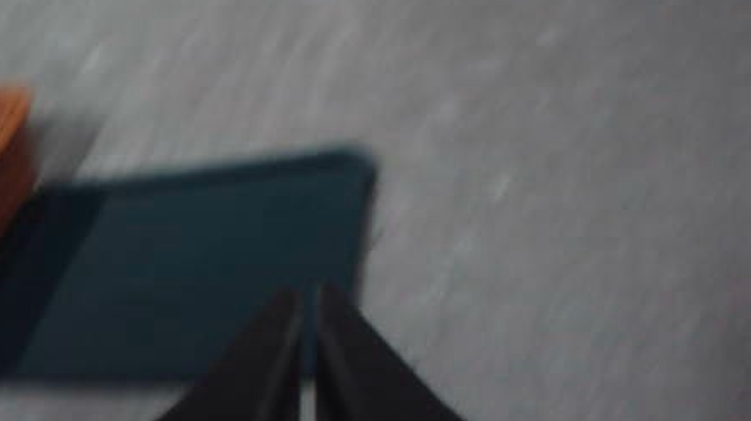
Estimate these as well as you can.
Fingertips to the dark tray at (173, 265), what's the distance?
About 35.3 centimeters
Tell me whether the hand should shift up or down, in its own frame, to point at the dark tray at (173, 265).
Down
